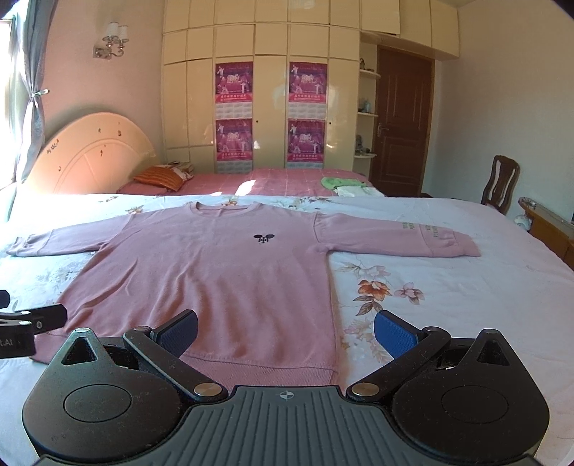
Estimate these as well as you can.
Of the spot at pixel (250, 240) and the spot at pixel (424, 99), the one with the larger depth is the spot at pixel (424, 99).
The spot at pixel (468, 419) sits 41 mm from the camera.
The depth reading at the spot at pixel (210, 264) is 435 mm.
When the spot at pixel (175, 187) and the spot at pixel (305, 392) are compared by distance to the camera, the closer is the spot at pixel (305, 392).
